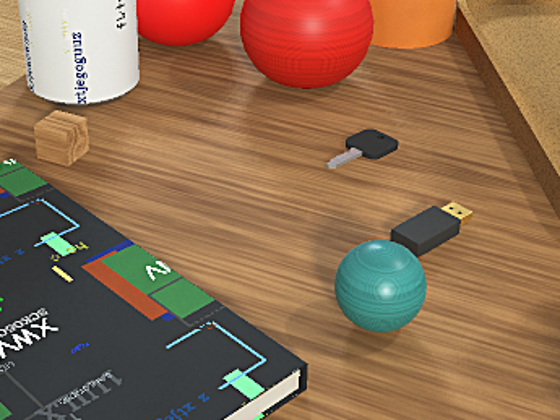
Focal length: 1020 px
Q1. What's the distance to the book at <10, 364> from the camera position? (in inches)
A1. The book at <10, 364> is at a depth of 15.0 inches.

Q2. Of the two, pixel <140, 12> and the ball at <380, 286>, which is closest to the camera?
A2. Between pixel <140, 12> and the ball at <380, 286>, the one more in the foreground is the ball at <380, 286>.

Q3. I want the one farther from the camera, pixel <361, 360> or pixel <49, 91>.
A3. Ranking pixel <361, 360> and pixel <49, 91> by depth, the farther comes out as pixel <49, 91>.

Q4. Is pixel <536, 111> further away from the camera than pixel <21, 171>? Write 1 for yes and 0 for no.
A4. 1

Q5. Is pixel <70, 47> less than 9 inches out from the lens? Write 1 for yes and 0 for no.
A5. 0

Q6. From this vantage point, how far off is pixel <104, 80>? (in inches)
A6. In this image, the depth of pixel <104, 80> is roughly 22.6 inches.

